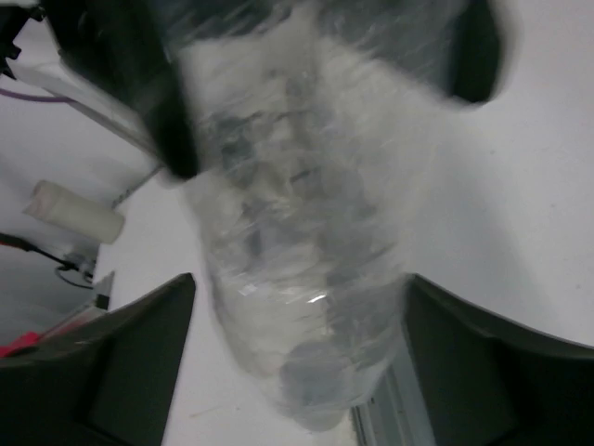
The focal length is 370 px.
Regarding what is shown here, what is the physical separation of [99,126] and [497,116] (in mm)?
815

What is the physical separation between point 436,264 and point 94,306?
27.81 inches

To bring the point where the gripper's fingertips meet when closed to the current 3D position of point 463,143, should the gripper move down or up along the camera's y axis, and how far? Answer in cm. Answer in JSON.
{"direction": "up", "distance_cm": 11.6}

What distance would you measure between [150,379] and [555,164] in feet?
1.245

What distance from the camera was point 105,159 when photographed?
903mm

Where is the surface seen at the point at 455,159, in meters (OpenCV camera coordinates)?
(0.172, -0.074, 0.407)

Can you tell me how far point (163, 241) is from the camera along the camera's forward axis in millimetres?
741

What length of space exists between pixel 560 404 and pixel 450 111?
440mm

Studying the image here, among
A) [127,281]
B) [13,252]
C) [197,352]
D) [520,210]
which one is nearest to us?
[520,210]

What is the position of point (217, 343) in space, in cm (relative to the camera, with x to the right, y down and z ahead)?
(-11.8, 16.5, 51.1)

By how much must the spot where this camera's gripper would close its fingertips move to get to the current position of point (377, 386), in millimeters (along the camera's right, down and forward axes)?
(76, 133, 206)

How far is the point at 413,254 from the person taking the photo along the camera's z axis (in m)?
0.390

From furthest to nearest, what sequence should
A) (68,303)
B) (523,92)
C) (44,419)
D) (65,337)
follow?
1. (68,303)
2. (523,92)
3. (65,337)
4. (44,419)

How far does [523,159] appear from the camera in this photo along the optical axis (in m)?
0.359

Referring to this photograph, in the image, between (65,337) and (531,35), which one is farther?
(531,35)

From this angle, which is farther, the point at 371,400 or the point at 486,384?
the point at 371,400

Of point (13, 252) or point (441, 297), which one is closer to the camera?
point (441, 297)

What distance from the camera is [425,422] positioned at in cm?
31.6

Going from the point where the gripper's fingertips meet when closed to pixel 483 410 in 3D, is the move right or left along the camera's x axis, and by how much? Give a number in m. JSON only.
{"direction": "right", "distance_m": 0.041}

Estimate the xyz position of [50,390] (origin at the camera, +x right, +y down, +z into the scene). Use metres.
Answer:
(-0.043, 0.028, 0.062)

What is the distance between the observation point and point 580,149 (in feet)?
1.086

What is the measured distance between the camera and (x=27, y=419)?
2.31 inches

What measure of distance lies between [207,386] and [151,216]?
46.6 centimetres

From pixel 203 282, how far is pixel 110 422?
1.732 ft

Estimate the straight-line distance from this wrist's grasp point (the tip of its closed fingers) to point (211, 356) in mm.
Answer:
413

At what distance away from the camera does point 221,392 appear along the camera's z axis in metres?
0.468

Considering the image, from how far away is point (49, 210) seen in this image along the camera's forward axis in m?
0.772
